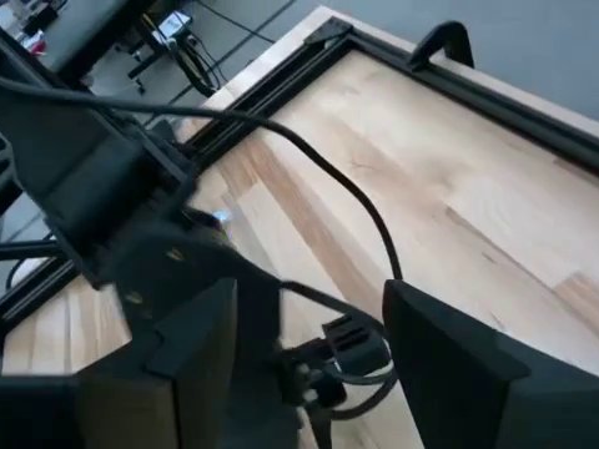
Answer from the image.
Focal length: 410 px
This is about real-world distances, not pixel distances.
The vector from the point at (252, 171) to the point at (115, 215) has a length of 0.361 m.
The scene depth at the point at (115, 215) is 0.209 m.
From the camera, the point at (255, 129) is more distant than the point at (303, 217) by 0.143 m.
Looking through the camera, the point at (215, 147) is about 0.614 m away.
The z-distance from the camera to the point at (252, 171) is 0.562 m.
